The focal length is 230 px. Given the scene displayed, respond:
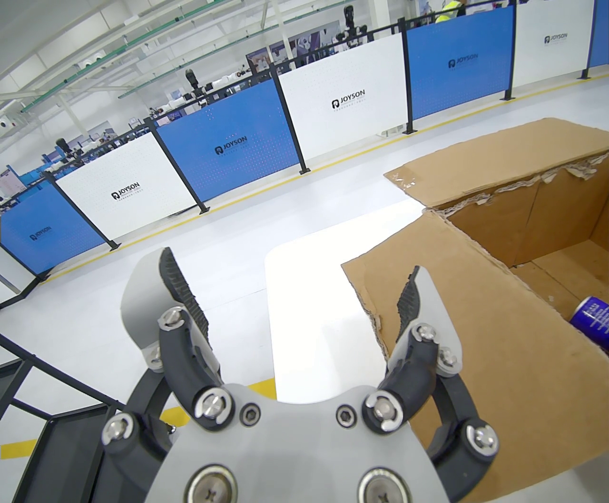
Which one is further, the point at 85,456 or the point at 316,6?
the point at 316,6

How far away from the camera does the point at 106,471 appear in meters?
0.85

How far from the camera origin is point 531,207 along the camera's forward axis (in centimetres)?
28.1

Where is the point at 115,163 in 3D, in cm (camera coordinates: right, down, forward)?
(-203.9, -106.0, 248.1)

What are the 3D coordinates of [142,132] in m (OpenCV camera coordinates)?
(-1.769, -1.437, 2.525)

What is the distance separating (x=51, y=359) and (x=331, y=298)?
250.0 cm

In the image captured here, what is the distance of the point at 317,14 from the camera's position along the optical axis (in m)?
4.99

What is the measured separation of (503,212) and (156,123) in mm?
3148

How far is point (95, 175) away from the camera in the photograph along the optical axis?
250.6 centimetres

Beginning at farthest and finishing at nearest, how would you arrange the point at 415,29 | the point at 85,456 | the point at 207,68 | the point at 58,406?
1. the point at 207,68
2. the point at 415,29
3. the point at 58,406
4. the point at 85,456

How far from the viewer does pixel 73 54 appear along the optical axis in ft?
15.58

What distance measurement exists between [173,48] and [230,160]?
4932mm

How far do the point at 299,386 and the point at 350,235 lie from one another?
33.5 cm

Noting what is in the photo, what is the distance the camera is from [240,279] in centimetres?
174.7

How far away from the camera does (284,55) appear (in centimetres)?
543.7

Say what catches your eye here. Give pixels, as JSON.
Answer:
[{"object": "blue can", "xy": [591, 316]}]

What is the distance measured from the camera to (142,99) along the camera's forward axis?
17.504ft

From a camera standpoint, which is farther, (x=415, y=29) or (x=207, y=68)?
(x=207, y=68)
